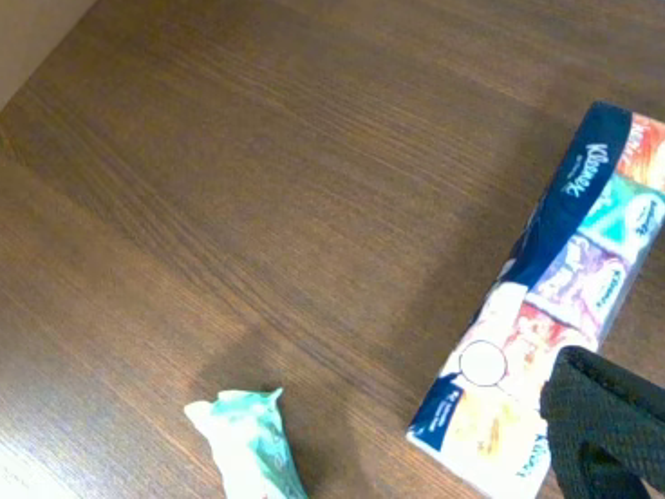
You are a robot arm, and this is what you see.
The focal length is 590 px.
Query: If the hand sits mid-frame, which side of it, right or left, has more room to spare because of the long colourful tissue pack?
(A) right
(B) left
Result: B
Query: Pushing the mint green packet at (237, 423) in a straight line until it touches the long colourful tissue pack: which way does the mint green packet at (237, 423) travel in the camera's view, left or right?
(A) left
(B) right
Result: B
